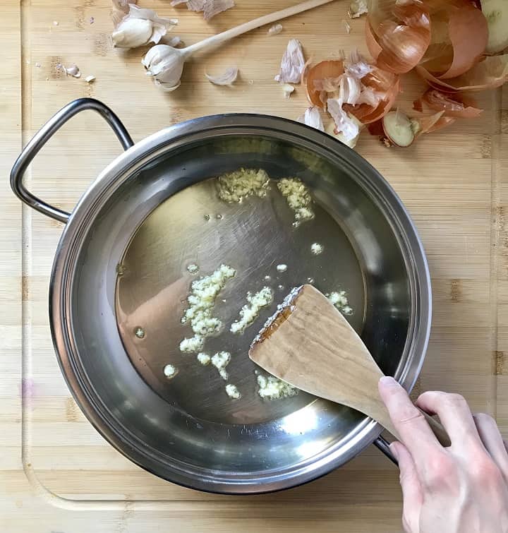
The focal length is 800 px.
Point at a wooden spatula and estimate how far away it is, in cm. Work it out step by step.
Pixel: (324, 357)
Endpoints: (274, 316), (448, 445)
Size in pixels = sqrt((448 - 274)^2 + (445 - 316)^2) = 217 px
Actual size: about 15.4 cm
Distance = focal length * actual size / size in pixels = 800 * 15.4 / 217 = 56.8 cm
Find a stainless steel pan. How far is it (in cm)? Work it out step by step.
Pixel: (250, 239)
Endpoints: (58, 112), (363, 448)
Size in pixels = sqrt((363 - 58)^2 + (448 - 112)^2) = 454 px
Actual size: about 34.0 cm
Distance = focal length * actual size / size in pixels = 800 * 34.0 / 454 = 59.9 cm
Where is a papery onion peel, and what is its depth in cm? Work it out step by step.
Pixel: (447, 104)
Endpoints: (415, 100), (482, 111)
Size in pixels = sqrt((482 - 415)^2 + (111 - 100)^2) = 68 px
Actual size: about 5.0 cm
Distance = focal length * actual size / size in pixels = 800 * 5.0 / 68 = 58.8 cm
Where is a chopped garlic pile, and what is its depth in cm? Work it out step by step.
Pixel: (204, 308)
Endpoints: (188, 351), (221, 265)
Size in pixels = sqrt((221 - 188)^2 + (351 - 265)^2) = 92 px
Actual size: about 7.0 cm
Distance = focal length * actual size / size in pixels = 800 * 7.0 / 92 = 60.9 cm
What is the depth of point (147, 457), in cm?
55.6
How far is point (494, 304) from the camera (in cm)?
60.8
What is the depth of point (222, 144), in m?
0.59
